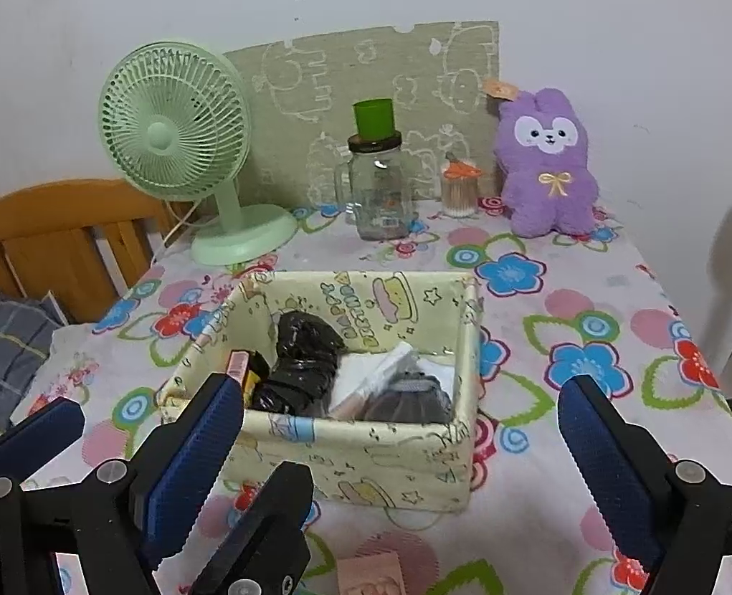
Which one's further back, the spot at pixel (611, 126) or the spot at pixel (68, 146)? The spot at pixel (68, 146).
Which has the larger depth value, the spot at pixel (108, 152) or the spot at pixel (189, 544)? The spot at pixel (108, 152).
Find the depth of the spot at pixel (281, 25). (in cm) 57.7 cm.
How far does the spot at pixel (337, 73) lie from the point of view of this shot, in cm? 61.4 cm.
